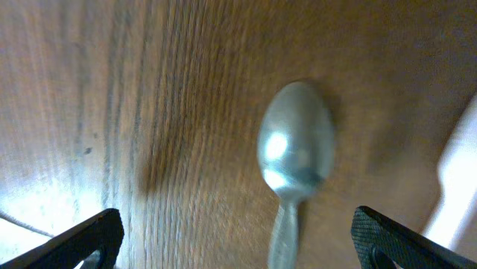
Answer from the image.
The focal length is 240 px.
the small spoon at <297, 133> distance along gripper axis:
2 centimeters
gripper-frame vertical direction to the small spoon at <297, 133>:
up
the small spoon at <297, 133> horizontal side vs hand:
right
